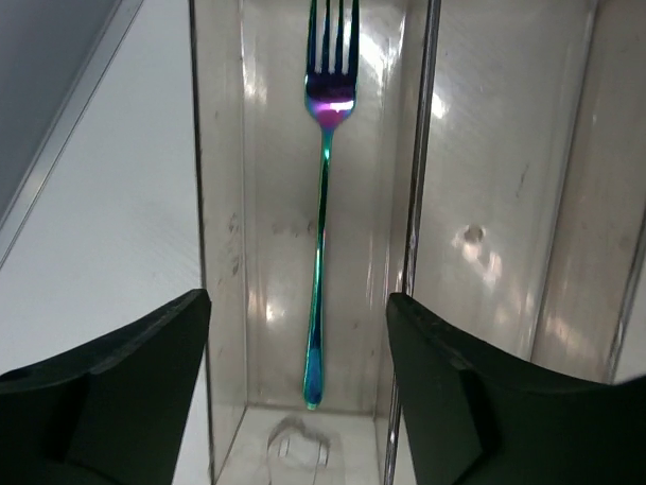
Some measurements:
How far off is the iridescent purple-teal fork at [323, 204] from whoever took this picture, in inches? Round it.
I'd estimate 8 in.

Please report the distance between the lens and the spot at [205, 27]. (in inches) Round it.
The spot at [205, 27] sits about 7 in away.

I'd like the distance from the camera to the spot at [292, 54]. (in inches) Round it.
7 in or so.

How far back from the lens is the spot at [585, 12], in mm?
It's roughly 179 mm from the lens.

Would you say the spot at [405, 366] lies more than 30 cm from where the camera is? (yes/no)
No.

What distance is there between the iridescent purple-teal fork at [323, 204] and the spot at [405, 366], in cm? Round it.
10 cm

